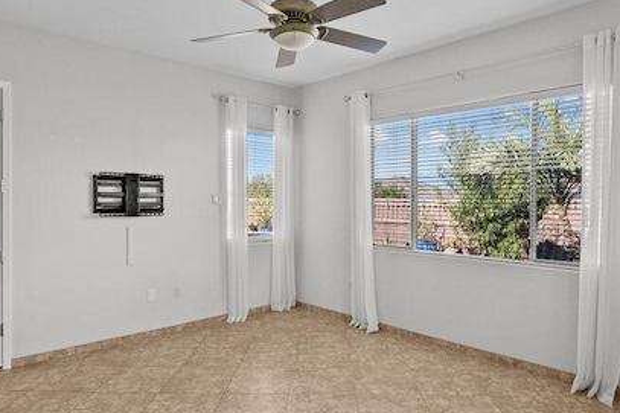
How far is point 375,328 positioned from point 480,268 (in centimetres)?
138

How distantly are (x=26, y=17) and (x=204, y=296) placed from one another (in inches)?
124

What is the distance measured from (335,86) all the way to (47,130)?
10.3 feet

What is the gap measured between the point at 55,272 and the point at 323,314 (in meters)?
2.98

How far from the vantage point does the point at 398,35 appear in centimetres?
403

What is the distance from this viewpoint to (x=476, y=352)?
4.00 metres

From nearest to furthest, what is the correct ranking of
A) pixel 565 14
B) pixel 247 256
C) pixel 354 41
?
pixel 354 41, pixel 565 14, pixel 247 256

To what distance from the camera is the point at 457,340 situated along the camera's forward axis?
13.6ft

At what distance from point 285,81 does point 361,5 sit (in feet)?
11.1

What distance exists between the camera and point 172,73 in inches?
189

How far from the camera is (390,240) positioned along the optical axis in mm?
4824

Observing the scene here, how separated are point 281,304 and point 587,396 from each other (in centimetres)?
344

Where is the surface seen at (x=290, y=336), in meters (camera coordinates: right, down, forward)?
(-0.21, 1.39, 4.63)

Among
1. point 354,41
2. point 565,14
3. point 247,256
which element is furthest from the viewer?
point 247,256

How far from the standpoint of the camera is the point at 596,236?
3182mm

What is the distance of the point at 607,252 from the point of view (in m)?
3.11

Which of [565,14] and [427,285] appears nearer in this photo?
[565,14]

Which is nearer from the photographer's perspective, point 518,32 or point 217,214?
point 518,32

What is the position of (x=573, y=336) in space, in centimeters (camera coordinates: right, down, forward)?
(210, 103, 340)

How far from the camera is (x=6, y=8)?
3.49 m

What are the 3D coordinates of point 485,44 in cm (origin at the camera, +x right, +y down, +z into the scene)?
(160, -147, 395)

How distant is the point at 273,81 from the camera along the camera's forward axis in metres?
5.60

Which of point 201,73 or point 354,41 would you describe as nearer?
point 354,41
